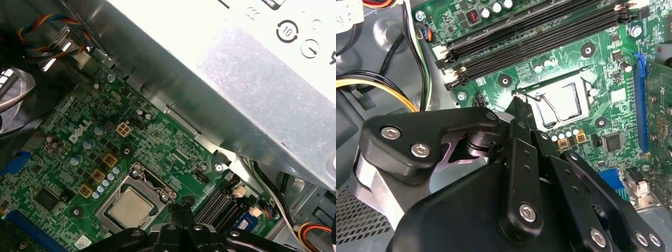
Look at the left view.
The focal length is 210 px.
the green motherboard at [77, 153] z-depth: 20.1 centimeters
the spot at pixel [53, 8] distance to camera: 12.6 centimeters
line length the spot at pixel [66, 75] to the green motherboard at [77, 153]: 7.3 centimeters
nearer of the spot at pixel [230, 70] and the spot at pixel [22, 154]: the spot at pixel [230, 70]
